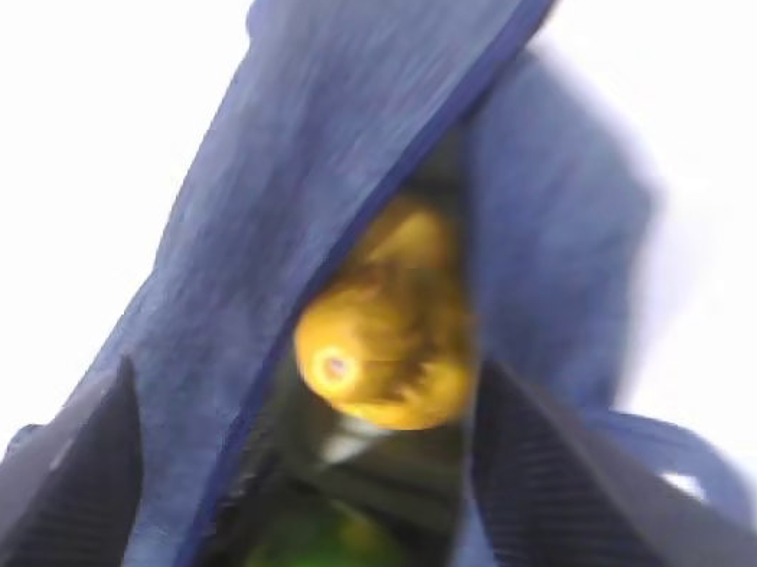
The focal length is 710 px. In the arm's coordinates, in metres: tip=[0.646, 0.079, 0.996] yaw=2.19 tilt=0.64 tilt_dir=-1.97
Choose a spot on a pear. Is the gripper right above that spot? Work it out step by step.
Pear: pixel (388, 351)
Where the gripper would land: (390, 388)
Offset right in the image ≈ 0.001 m
Offset up in the image ≈ 0.009 m
Image right, in the arm's axes = (cos(yaw), sin(yaw)) = (cos(2.19), sin(2.19)) = (-0.580, 0.814)
Image up, in the arm's axes = (-sin(yaw), cos(yaw)) = (-0.814, -0.580)
Move = offset right * image right + offset up * image up = 0.001 * (-0.580, 0.814) + 0.009 * (-0.814, -0.580) = (-0.008, -0.004) m
Goal = tip + move = (0.646, 0.079) + (-0.008, -0.004) = (0.638, 0.075) m
Distance to move = sqrt((-0.008)^2 + (-0.004)^2) = 0.009 m
Lined up (within 0.02 m)? 0.009 < 0.02, so yes
